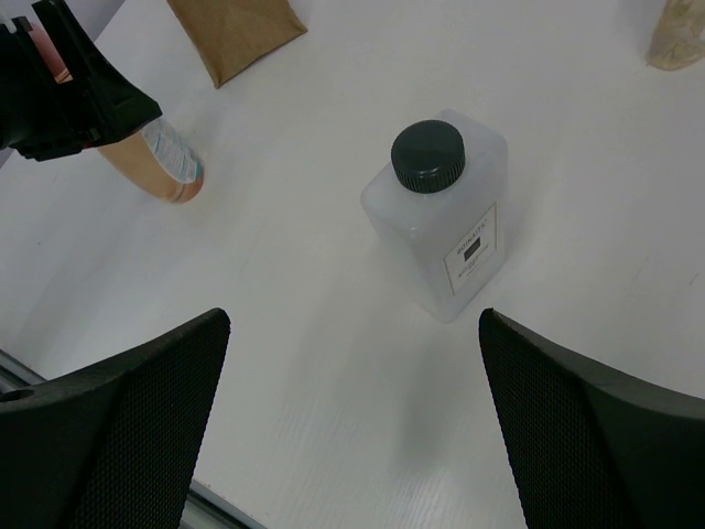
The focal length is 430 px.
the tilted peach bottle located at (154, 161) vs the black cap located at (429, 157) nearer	black cap
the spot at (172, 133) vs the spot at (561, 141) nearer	spot at (561, 141)
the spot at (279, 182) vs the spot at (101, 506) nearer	spot at (101, 506)
